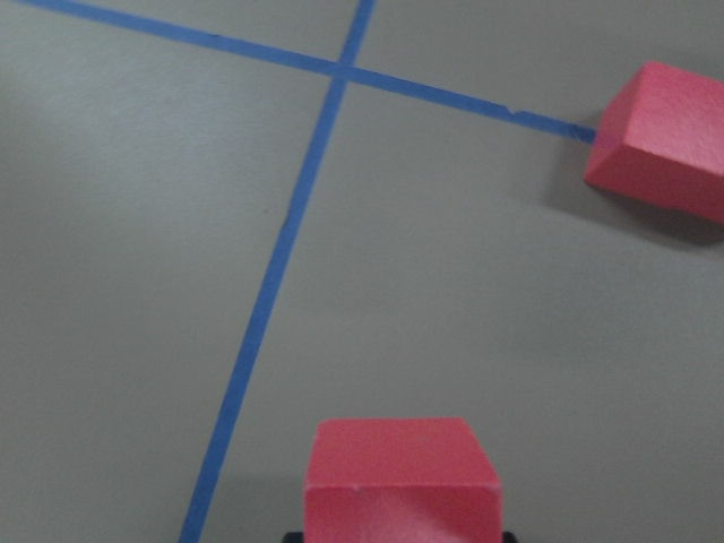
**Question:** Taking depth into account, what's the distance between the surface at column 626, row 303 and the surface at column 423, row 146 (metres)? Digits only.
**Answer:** 0.140

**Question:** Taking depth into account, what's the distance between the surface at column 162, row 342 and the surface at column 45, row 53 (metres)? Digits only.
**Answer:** 0.186

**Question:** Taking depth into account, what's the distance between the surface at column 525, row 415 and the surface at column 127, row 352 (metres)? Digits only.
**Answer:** 0.210

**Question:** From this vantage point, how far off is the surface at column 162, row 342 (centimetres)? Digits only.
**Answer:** 27.7

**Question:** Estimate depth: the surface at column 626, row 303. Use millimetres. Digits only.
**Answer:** 282

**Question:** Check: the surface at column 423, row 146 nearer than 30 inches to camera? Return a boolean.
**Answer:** true

